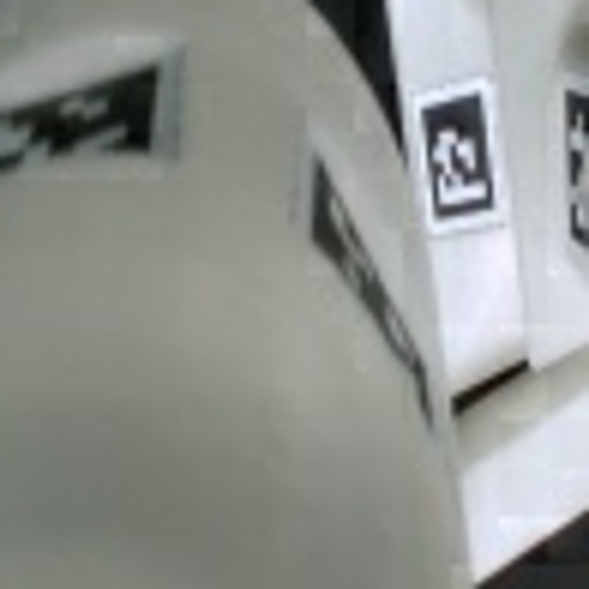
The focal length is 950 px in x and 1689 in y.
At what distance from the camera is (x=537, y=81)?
229mm

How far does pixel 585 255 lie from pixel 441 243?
0.070 metres

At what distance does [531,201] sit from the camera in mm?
232

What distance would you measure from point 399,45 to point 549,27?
6.0 cm

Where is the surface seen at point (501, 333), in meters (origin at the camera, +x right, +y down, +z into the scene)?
(0.064, 0.007, 0.287)

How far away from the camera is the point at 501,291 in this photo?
0.931 ft

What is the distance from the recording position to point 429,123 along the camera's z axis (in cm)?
28.0

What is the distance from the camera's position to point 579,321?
0.761ft

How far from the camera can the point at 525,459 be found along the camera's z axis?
0.272m

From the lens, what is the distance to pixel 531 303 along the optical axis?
0.234 metres

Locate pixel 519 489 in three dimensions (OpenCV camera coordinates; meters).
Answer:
(0.066, 0.032, 0.273)

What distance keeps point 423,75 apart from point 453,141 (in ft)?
0.046

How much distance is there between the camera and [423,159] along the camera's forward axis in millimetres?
283

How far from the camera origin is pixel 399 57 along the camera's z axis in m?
0.281

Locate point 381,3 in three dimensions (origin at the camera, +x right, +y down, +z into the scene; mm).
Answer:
(26, -50, 286)
